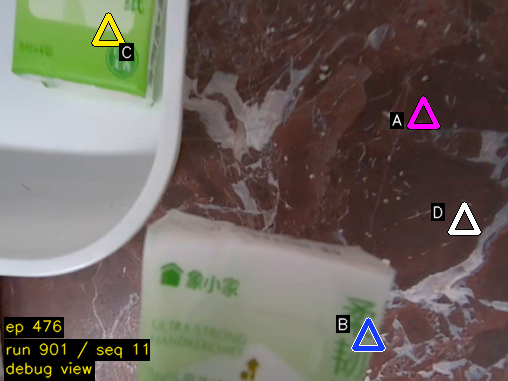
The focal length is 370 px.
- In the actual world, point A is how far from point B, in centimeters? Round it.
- around 13 cm
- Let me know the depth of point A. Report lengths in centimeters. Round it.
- around 18 cm
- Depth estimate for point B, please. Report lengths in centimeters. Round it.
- around 8 cm
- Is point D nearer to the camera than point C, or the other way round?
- point C
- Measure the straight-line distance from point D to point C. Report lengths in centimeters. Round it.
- around 18 cm
